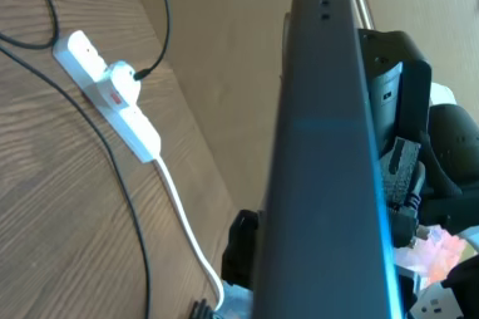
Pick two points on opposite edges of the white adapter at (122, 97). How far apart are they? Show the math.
Physical size ≈ 19.8 cm
Endpoints: (70, 35), (159, 142)
Apparent size = √((159 − 70)² + (142 − 35)²) = 139 px
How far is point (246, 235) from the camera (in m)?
0.209
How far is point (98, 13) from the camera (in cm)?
65.9
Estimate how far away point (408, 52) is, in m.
0.224
